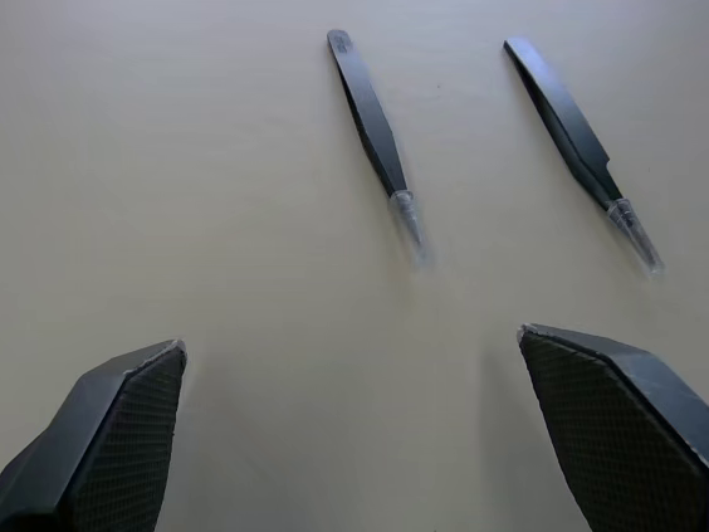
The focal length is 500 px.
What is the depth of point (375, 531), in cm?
9.4
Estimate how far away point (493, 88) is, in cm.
16.6
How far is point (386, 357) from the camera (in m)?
0.112
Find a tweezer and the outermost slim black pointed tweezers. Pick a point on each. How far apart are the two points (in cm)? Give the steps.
Tweezer: at (370, 118), depth: about 14.8 cm
Outermost slim black pointed tweezers: at (576, 141), depth: about 14.8 cm
Difference across the image: about 6.2 cm
Depth difference = 14.8 - 14.8 = 0.0 cm
Distance = sqrt(difference across the image^2 + depth difference^2) = sqrt(6.2^2 + 0.0^2) = 6.2 cm
